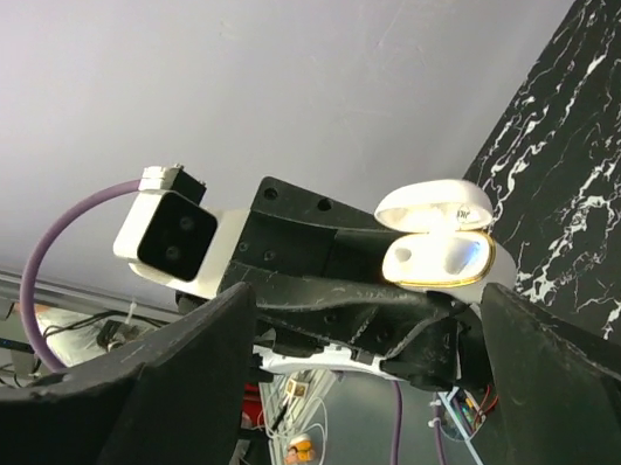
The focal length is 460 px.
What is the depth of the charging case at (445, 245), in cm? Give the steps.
Real span: about 4.4 cm
Opposite edges: (437, 181), (452, 295)
Span in pixels = sqrt((452 - 437)^2 + (295 - 181)^2) = 115 px
Distance from the camera = focal length * real span / span in pixels = 460 * 4.4 / 115 = 17.6 cm
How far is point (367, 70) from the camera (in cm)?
66.4
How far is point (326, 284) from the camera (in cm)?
22.2
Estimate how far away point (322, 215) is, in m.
0.24
